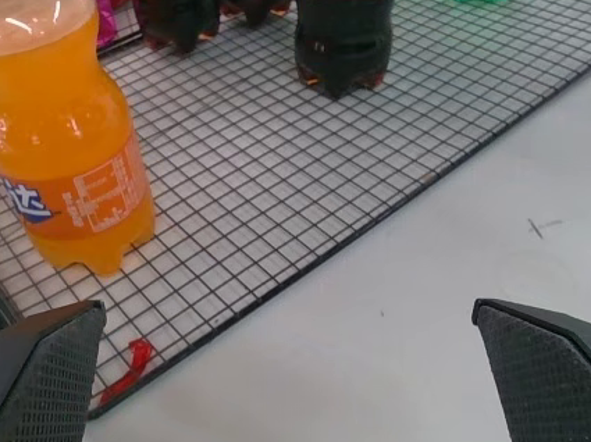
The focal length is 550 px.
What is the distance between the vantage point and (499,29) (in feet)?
1.355

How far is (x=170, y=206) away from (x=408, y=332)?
0.141 metres

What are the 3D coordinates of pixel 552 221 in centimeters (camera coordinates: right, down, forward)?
(12.3, 0.1, 27.6)

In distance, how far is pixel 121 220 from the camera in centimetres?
23.9

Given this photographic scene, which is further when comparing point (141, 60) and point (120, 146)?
point (141, 60)

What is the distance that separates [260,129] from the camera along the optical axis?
0.339 metres

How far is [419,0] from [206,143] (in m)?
0.228

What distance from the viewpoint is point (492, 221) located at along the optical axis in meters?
0.277

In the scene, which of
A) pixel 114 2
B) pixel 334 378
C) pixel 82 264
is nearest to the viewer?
pixel 334 378

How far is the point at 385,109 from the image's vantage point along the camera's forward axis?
35.2cm

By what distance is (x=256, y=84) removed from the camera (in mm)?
377

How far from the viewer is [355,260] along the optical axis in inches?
10.32

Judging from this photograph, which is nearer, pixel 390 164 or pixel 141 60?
pixel 390 164

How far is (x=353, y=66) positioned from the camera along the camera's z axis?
343mm

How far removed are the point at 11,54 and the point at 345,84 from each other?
8.45 inches

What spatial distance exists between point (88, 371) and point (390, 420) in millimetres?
141

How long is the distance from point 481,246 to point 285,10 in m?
0.260

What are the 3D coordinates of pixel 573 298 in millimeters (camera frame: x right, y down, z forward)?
(118, 34, 243)

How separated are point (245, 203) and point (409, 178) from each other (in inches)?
3.47

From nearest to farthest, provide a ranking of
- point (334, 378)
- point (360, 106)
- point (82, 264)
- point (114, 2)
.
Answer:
point (334, 378) → point (82, 264) → point (360, 106) → point (114, 2)

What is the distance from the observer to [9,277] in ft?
0.845

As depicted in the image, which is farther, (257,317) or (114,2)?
(114,2)

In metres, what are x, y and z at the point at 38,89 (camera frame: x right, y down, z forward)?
(-0.092, -0.047, 0.191)
